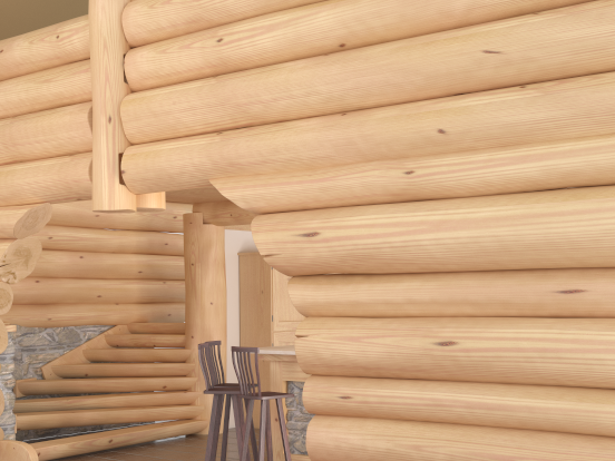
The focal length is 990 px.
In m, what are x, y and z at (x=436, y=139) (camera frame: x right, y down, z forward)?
(0.90, -0.63, 6.98)

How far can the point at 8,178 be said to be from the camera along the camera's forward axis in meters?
10.0

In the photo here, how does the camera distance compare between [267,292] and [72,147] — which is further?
[267,292]

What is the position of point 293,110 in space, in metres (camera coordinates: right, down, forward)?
(-0.11, -0.94, 7.87)

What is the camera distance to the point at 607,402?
6.12 m

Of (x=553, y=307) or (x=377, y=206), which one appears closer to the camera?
(x=553, y=307)

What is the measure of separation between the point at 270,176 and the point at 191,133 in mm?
1050

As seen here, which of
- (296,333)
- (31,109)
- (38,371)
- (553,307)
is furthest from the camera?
(38,371)

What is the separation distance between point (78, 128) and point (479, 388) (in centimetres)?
475

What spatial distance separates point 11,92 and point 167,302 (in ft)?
16.1

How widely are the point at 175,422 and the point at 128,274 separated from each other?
2.35 metres

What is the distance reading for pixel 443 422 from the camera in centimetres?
692

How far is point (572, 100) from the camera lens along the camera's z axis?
6.35 m

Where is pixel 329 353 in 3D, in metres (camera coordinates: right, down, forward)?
(0.16, 0.93, 7.39)

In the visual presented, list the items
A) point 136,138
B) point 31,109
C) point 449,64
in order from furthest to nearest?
point 31,109, point 136,138, point 449,64

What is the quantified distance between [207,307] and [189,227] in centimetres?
108

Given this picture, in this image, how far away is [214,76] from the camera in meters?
8.60

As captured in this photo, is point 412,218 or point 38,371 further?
point 38,371

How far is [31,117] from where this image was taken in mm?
9878

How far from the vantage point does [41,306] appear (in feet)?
41.2

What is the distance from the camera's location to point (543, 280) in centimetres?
653

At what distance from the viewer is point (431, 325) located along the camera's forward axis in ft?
22.8

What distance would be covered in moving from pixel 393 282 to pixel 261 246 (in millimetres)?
1178
